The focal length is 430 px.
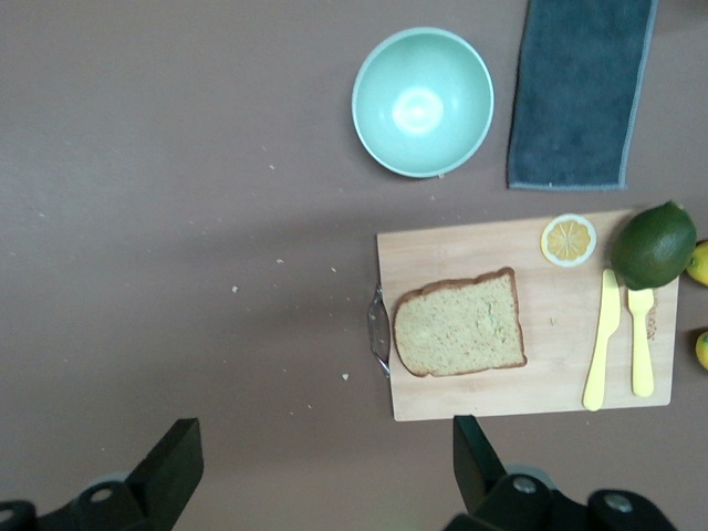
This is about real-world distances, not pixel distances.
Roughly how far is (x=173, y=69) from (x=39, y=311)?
34.8 centimetres

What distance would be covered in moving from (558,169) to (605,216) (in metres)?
0.074

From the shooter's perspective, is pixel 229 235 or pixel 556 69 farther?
pixel 229 235

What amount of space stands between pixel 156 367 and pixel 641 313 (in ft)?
1.922

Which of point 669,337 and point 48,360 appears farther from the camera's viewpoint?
point 48,360

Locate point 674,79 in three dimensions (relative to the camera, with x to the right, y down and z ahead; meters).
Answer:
(0.324, -0.192, 0.433)

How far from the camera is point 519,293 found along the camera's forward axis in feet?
1.592

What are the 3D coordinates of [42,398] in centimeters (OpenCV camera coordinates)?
(-42.1, 17.7, 56.9)

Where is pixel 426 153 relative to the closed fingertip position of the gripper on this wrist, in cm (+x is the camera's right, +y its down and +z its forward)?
(8.3, -17.8, 27.8)

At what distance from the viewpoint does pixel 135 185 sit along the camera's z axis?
0.492 meters

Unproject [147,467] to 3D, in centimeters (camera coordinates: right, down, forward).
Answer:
(-5.7, 5.5, 11.6)

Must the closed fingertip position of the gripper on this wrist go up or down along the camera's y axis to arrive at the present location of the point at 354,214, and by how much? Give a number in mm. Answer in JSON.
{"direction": "up", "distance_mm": 120}

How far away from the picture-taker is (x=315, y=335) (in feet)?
1.718

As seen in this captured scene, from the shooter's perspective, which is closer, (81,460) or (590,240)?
(590,240)

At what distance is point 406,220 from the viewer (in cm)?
48.5

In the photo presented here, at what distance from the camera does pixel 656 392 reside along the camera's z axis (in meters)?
0.503

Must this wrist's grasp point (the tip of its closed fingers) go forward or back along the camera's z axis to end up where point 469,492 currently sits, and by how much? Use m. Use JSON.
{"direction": "back", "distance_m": 0.037}

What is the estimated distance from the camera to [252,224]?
495 mm

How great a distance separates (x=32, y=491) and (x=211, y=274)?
434 millimetres

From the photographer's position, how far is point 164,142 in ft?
1.571

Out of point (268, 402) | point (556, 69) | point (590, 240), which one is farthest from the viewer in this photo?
point (268, 402)

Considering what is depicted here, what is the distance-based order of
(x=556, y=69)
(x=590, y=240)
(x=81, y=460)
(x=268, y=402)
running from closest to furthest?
(x=556, y=69) < (x=590, y=240) < (x=268, y=402) < (x=81, y=460)

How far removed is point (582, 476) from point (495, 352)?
8.75 inches

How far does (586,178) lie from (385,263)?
9.27 inches

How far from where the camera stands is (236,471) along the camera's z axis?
0.577 m

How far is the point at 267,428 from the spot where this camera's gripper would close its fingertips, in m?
0.436

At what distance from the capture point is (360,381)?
1.754 ft
